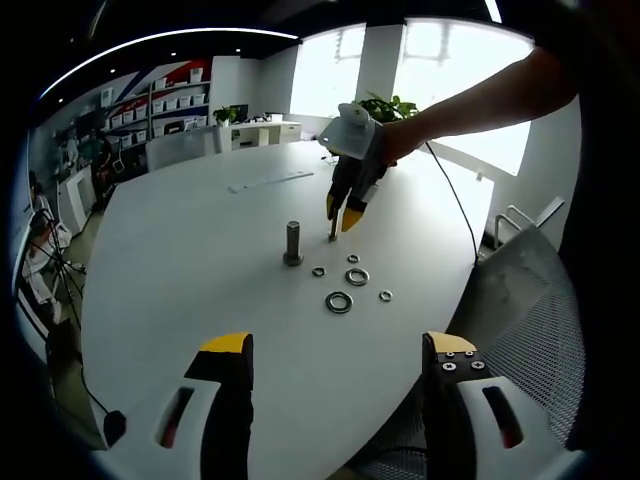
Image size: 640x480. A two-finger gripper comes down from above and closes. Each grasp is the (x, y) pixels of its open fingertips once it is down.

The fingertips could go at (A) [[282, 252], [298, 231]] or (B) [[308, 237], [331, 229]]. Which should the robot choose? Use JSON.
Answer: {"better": "A", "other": "misses"}

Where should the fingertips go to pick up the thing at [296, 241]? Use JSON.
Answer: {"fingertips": [[279, 247], [306, 237]]}

